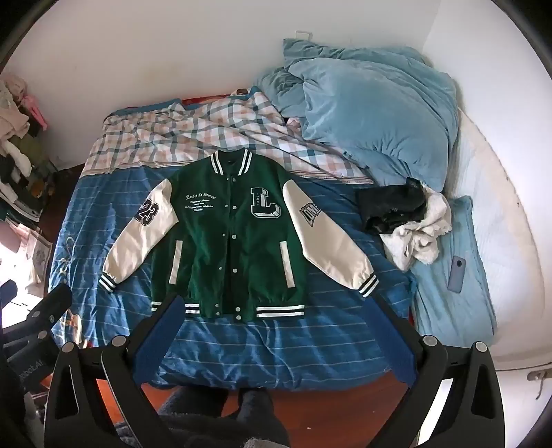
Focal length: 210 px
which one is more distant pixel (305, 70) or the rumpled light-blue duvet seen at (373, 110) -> pixel (305, 70)
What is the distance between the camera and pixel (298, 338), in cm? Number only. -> 56.7
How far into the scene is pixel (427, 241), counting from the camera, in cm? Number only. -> 60.5
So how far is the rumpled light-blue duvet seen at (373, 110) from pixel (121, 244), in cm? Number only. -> 101.7
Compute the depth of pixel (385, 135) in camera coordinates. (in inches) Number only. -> 23.8
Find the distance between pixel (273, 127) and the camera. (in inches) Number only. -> 33.3
